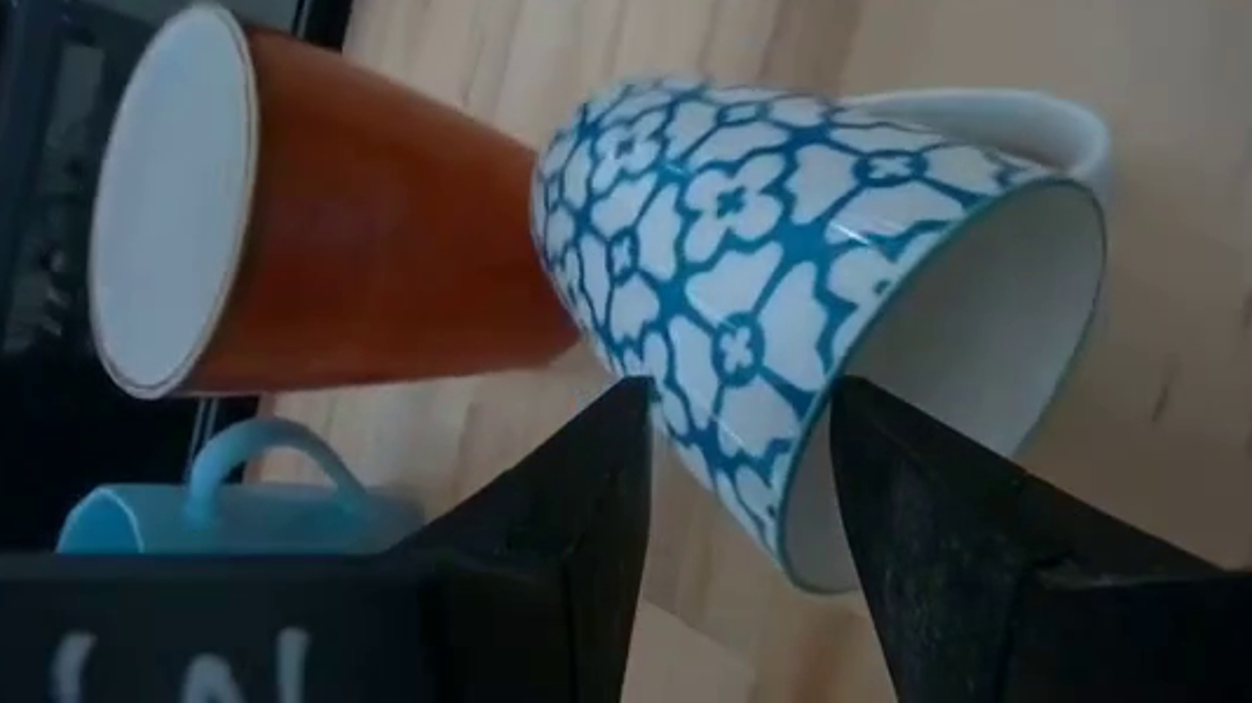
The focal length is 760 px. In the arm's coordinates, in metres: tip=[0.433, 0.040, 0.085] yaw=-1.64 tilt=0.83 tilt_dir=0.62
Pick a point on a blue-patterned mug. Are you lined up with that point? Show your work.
Blue-patterned mug: at (786, 237)
Spot straight below the gripper: (758, 421)
Error right in the picture ≈ 0.004 m
Error up in the picture ≈ 0.027 m
Picture right, in the arm's axes = (cos(yaw), sin(yaw)) = (cos(-1.64), sin(-1.64)) = (-0.069, -0.998)
Picture up, in the arm's axes = (-sin(yaw), cos(yaw)) = (0.998, -0.069)
Move = error right × picture right + error up × picture up = 0.004 × (-0.069, -0.998) + 0.027 × (0.998, -0.069) = (0.027, -0.006) m
Target = tip + move = (0.433, 0.040) + (0.027, -0.006) = (0.460, 0.034) m
Length of the move = √(0.027² + (-0.006)²) = 0.028 m
Lined up (within 0.02 m)? 0.028 ≥ 0.02, so no
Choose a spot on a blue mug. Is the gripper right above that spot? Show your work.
Blue mug: at (207, 516)
Spot straight below the gripper: (758, 421)
Error right in the picture ≈ -0.197 m
Error up in the picture ≈ -0.018 m
Picture right, in the arm's axes = (cos(yaw), sin(yaw)) = (cos(-1.64), sin(-1.64)) = (-0.069, -0.998)
Picture up, in the arm's axes = (-sin(yaw), cos(yaw)) = (0.998, -0.069)
Move = error right × picture right + error up × picture up = -0.197 × (-0.069, -0.998) + (-0.018) × (0.998, -0.069) = (-0.004, 0.198) m
Target = tip + move = (0.433, 0.040) + (-0.004, 0.198) = (0.429, 0.238) m
Length of the move = √((-0.004)² + 0.198²) = 0.198 m
Lined up (within 0.02 m)? 0.198 ≥ 0.02, so no
